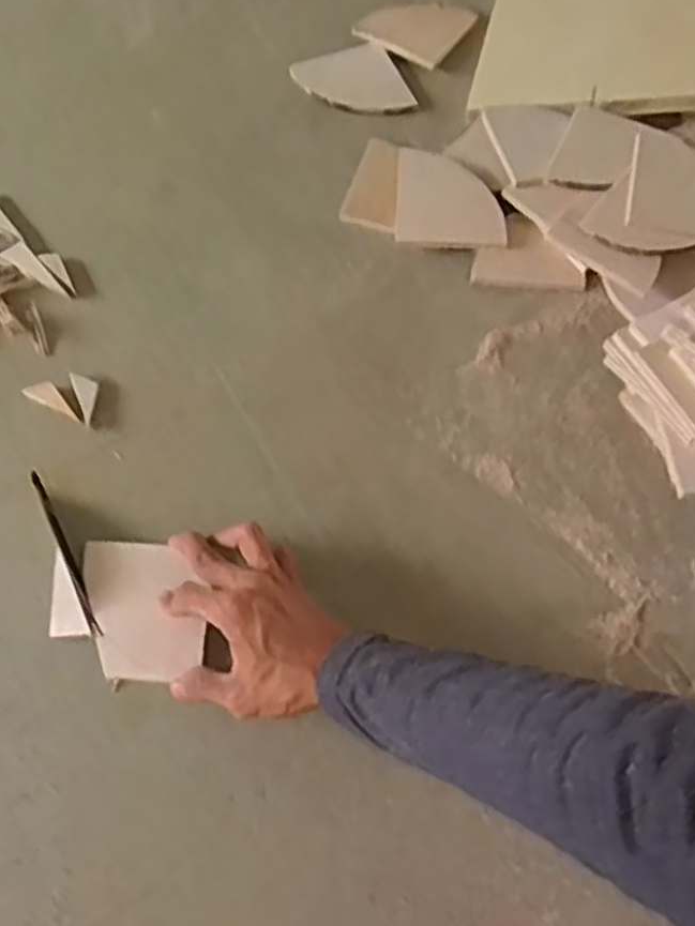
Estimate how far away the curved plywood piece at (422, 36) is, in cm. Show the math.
Opposite edges: (352, 33), (477, 15)
Physical size ~ 13.4 cm
Size in pixels = sqrt((477 - 352)**2 + (33 - 15)**2) = 126 px
Focal length ~ 840 px
Depth = focal length * physical size / size in pixels = 840 * 13.4 / 126 = 89.3 cm
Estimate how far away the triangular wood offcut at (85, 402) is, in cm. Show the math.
Opposite edges: (72, 372), (90, 426)
Physical size ~ 4.7 cm
Size in pixels = sqrt((90 - 72)**2 + (426 - 372)**2) = 57 px
Depth = focal length * physical size / size in pixels = 840 * 4.7 / 57 = 69.3 cm
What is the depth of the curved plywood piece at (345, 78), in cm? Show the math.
Opposite edges: (289, 67), (417, 105)
Physical size ~ 13.7 cm
Size in pixels = sqrt((417 - 289)**2 + (105 - 67)**2) = 134 px
Depth = focal length * physical size / size in pixels = 840 * 13.7 / 134 = 85.9 cm
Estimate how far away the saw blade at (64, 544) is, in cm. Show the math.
Opposite edges: (33, 470), (98, 635)
Physical size ~ 13.6 cm
Size in pixels = sqrt((98 - 33)**2 + (635 - 470)**2) = 177 px
Depth = focal length * physical size / size in pixels = 840 * 13.6 / 177 = 64.5 cm
